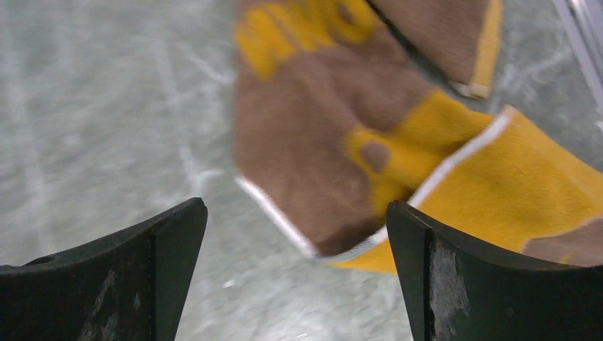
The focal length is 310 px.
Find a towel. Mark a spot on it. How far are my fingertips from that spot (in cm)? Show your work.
Where the fingertips would meet: at (295, 207), depth ≈ 14.9 cm
Towel: at (350, 131), depth ≈ 16.5 cm
Ahead = object depth - fingertip depth = 16.5 - 14.9 = 1.6 cm
Right of the fingertips ≈ 2.9 cm
Down from the fingertips ≈ -3.9 cm
Total distance = √(ahead² + right² + down²) = √(1.6² + 2.9² + (-3.9)²) = 5.1 cm
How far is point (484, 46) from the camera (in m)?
0.179
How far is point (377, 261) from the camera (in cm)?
17.9
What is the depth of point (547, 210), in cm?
15.5
